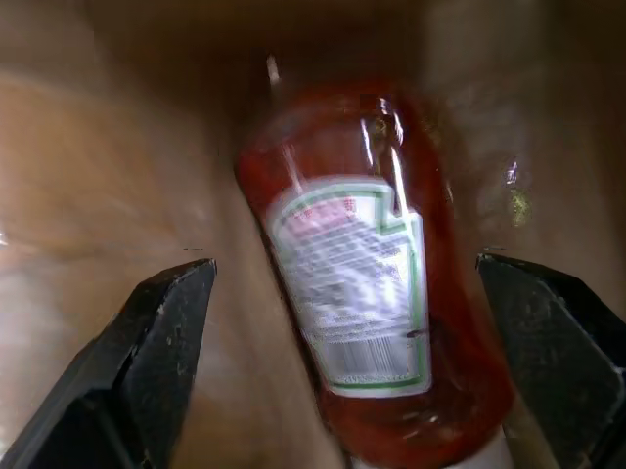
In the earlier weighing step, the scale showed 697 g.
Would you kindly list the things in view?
Red bottle with white label, two black gripper fingers, brown surface

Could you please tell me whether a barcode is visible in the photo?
Yes, a barcode is visible.

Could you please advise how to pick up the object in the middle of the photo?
Grip its sides gently but firmly.

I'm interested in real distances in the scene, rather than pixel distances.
How far do you reckon the point at (207, 293) is from the point at (209, 267)?
~0.7 cm

Find the real distance, not the image one, between the point at (338, 247) and the point at (572, 446).
~6.8 cm

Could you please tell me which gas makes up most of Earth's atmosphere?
Nitrogen makes up most of Earth's atmosphere.

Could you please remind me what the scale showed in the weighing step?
The scale showed 697 g.

How much is the distance from the dark-red bottle @ (356, 292) to the point at (196, 291)?
~4.8 cm

